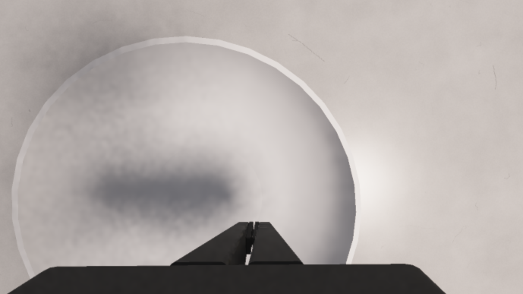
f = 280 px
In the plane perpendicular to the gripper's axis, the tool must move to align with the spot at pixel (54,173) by 11.6 centimeters to the left and 2.9 centimeters up.
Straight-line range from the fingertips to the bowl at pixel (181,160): 7.7 centimeters.
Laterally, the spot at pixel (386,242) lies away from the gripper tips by 9.8 centimeters to the right.
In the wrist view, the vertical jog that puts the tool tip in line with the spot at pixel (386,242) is 3.2 centimeters down.
